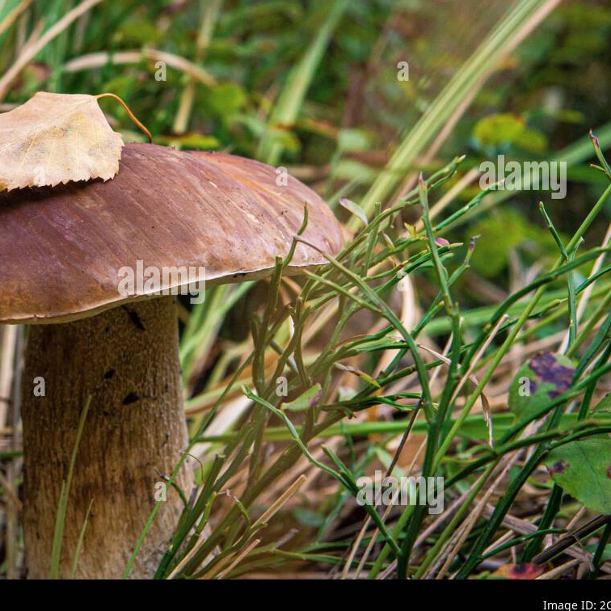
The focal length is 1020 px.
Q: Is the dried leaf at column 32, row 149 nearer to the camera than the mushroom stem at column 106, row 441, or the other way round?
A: The dried leaf.
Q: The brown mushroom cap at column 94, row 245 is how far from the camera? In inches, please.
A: 9.1 inches.
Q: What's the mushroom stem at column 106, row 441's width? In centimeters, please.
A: 4.5 centimeters.
